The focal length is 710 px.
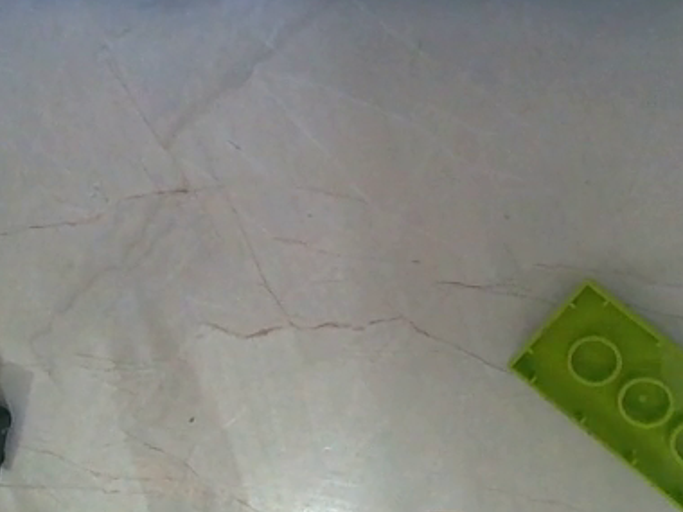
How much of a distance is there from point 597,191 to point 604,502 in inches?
3.42

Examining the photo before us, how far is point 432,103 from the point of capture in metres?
0.209

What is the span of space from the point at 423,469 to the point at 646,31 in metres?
0.137

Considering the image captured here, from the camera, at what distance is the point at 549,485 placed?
207mm

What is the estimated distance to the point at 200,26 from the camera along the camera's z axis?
0.748 feet

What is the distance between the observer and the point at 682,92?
19.2cm

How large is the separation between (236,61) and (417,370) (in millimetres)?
112

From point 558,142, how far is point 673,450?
85mm

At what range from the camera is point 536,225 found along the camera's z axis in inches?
8.00

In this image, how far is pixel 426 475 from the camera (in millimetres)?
217

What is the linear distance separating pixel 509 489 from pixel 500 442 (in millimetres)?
14

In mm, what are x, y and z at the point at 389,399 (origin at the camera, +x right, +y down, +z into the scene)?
(14, 44, 218)

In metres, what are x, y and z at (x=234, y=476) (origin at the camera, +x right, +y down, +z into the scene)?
(-0.036, 0.075, 0.235)

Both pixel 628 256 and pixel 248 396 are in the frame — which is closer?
pixel 628 256

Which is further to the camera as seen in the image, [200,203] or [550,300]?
[200,203]

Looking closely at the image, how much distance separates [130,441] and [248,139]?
11.6cm

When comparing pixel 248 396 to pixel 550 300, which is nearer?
pixel 550 300

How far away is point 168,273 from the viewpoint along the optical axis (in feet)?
0.778

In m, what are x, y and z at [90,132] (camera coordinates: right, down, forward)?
(-0.088, -0.043, 0.242)

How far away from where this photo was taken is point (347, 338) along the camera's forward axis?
221mm

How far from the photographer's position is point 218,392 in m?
0.235
